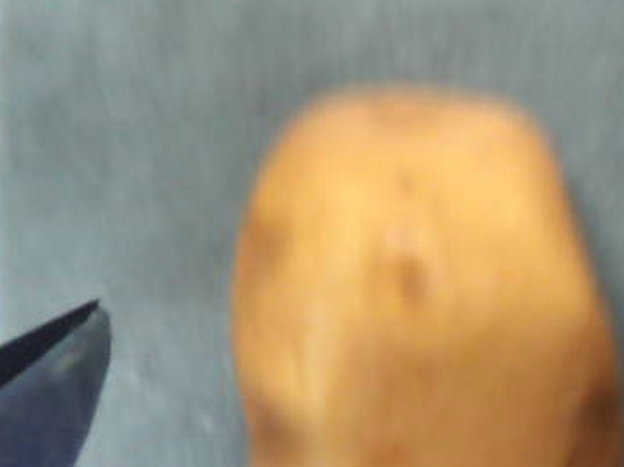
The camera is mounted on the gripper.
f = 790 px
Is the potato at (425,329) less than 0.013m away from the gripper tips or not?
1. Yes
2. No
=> 2
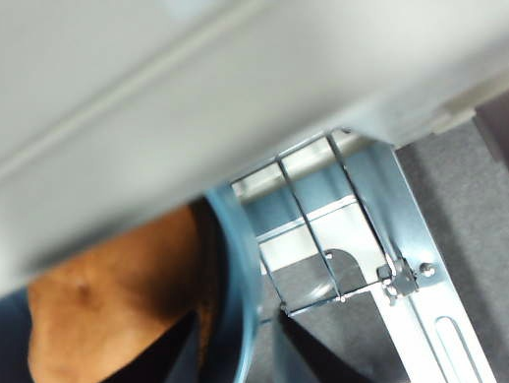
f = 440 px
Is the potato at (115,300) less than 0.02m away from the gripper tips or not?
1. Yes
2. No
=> 2
